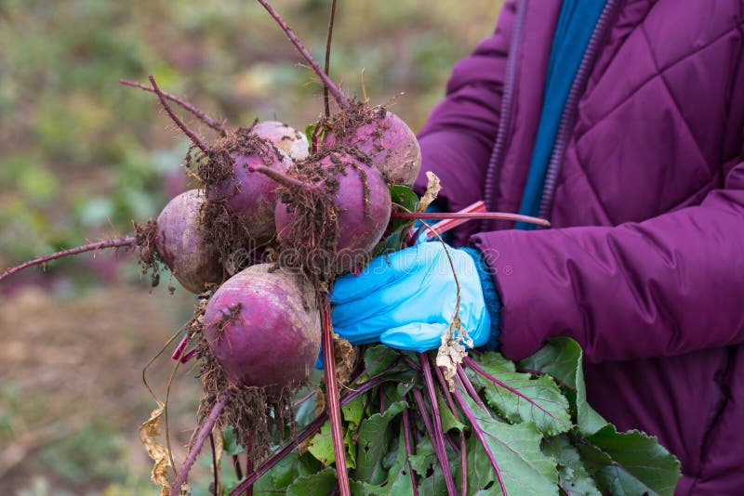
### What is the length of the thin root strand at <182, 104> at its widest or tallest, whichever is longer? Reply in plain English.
The true length of the thin root strand at <182, 104>, not its pixel size, is 9.4 cm.

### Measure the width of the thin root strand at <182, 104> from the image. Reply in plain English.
In reality, the thin root strand at <182, 104> is 0.5 cm wide.

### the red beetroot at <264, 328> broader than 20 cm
no

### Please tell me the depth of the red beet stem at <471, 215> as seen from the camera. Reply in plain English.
In camera coordinates, the red beet stem at <471, 215> has a depth of 75.2 cm.

